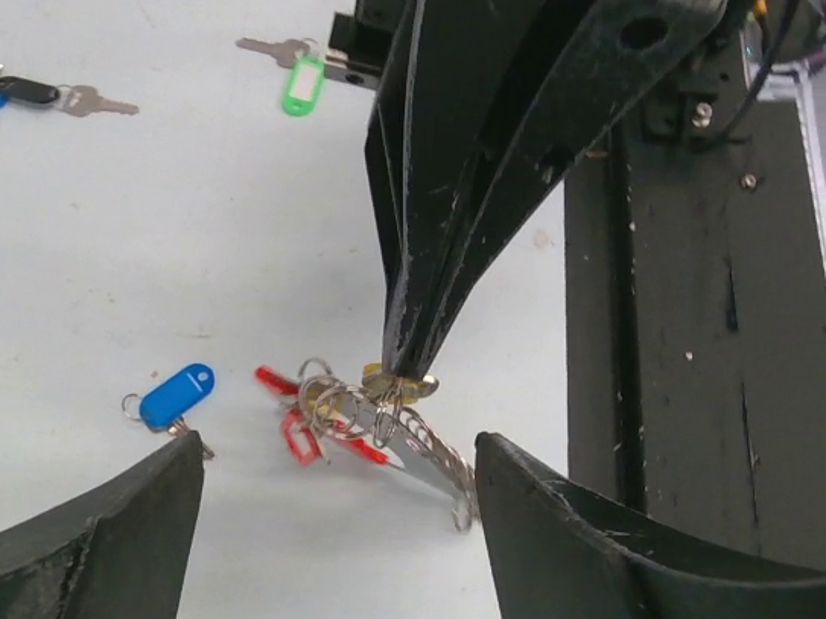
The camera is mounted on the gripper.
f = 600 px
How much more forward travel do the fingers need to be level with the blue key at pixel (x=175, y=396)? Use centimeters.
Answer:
Around 12.9 centimeters forward.
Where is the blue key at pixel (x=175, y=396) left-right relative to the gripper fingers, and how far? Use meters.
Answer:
Maybe 0.097 meters to the left.
